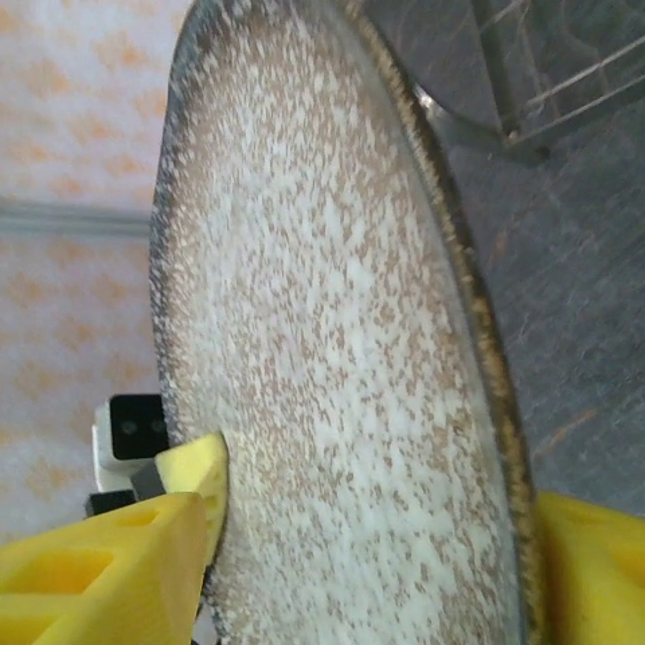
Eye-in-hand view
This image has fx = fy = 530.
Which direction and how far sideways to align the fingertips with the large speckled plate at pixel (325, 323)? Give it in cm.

0.8 centimetres to the left.

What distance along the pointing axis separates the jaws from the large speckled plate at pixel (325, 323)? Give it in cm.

5.4 centimetres.

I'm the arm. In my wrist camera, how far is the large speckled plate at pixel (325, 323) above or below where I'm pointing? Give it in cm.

1.1 centimetres up.

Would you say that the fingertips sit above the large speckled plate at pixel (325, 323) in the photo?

No.

